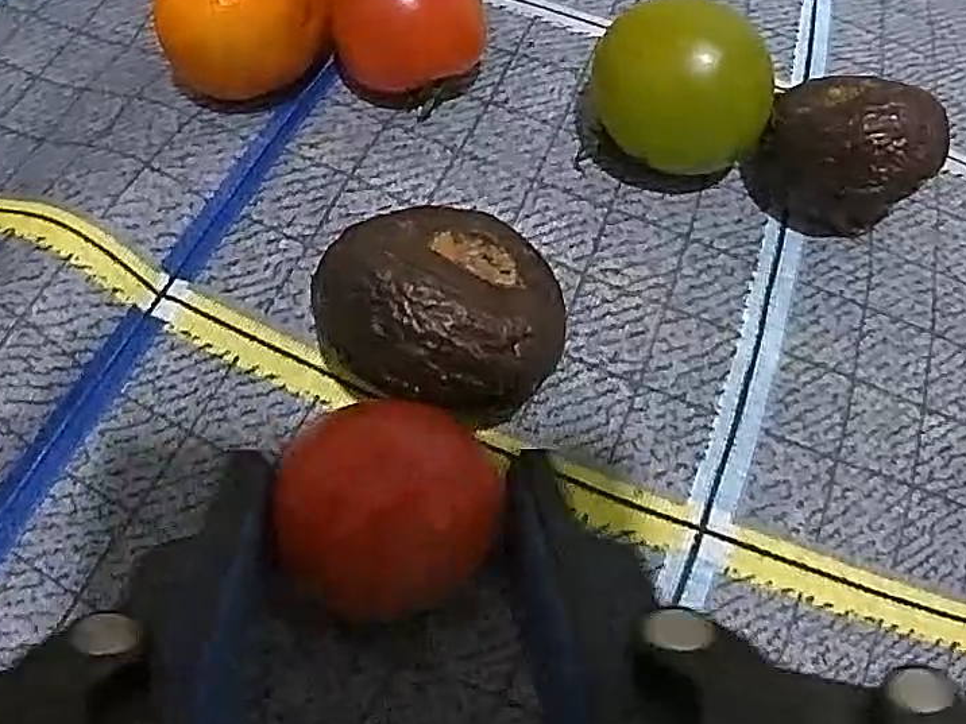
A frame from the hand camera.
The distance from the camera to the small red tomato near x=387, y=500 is 0.100 meters.
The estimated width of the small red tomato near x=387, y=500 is 0.031 meters.
